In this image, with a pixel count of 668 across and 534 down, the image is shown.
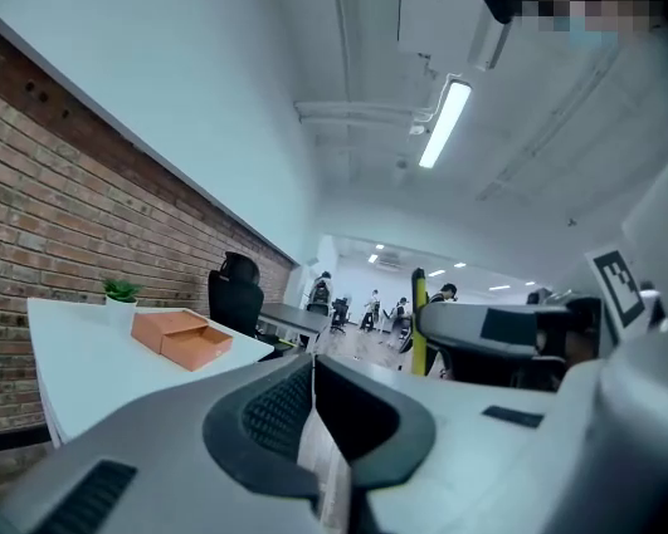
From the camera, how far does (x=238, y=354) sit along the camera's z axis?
625mm

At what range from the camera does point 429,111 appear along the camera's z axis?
1330 mm

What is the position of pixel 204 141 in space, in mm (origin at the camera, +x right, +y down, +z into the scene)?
(-675, -674, 750)

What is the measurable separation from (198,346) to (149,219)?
0.701m

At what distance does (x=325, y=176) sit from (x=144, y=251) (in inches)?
125.01

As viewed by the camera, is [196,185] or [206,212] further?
[206,212]

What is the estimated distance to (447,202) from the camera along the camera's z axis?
3201mm

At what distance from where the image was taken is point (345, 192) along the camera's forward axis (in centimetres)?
335.0

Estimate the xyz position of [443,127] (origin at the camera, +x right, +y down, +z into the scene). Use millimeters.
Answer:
(1160, -1408, 1556)

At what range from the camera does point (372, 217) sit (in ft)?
10.684

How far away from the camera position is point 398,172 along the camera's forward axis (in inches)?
113.21

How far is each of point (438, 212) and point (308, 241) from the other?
94.56 inches

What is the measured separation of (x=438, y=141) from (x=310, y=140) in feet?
5.123

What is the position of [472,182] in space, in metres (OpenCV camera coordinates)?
(2.458, -1.440, 2.816)

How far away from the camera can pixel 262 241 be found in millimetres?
1950

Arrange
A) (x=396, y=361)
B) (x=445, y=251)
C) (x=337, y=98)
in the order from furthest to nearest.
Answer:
(x=396, y=361) > (x=445, y=251) > (x=337, y=98)

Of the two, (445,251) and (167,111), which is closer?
(167,111)

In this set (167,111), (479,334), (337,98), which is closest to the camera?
(479,334)

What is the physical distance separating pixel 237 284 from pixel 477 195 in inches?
164.33

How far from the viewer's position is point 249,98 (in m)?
0.943

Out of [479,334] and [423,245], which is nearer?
[479,334]

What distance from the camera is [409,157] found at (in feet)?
7.653

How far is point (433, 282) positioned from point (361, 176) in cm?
391.5
